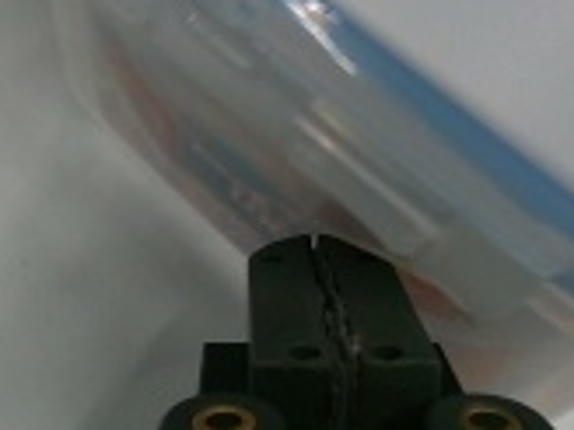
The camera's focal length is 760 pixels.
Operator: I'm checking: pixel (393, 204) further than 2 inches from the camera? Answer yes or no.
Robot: yes
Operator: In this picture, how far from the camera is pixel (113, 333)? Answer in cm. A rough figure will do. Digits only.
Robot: 13
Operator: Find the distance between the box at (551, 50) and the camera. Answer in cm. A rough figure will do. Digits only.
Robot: 18
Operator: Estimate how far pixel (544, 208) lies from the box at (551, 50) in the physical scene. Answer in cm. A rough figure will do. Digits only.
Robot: 10
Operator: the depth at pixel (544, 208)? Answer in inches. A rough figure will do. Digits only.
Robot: 3
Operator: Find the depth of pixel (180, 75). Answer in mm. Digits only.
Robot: 99
